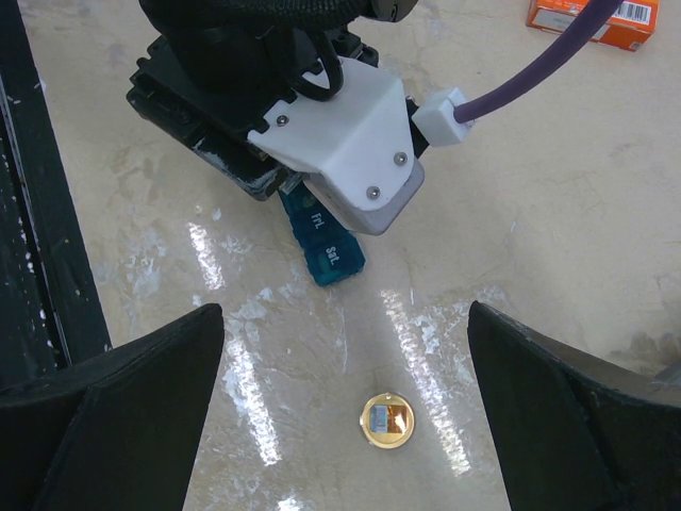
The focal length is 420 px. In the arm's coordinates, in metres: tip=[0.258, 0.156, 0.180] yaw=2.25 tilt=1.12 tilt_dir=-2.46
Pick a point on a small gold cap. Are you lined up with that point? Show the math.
Small gold cap: pixel (385, 421)
Going straight down, the gripper lands at: (347, 341)
Error right in the image ≈ 0.026 m
Error up in the image ≈ -0.055 m
Image right, in the arm's axes = (cos(yaw), sin(yaw)) = (cos(2.25), sin(2.25)) = (-0.628, 0.778)
Image up, in the arm's axes = (-sin(yaw), cos(yaw)) = (-0.778, -0.628)
Move = error right × image right + error up × image up = 0.026 × (-0.628, 0.778) + (-0.055) × (-0.778, -0.628) = (0.026, 0.055) m
Goal = tip + move = (0.258, 0.156) + (0.026, 0.055) = (0.284, 0.211) m
Length of the move = √(0.026² + 0.055²) = 0.061 m
Lined up (within 0.02 m)? 0.061 ≥ 0.02, so no
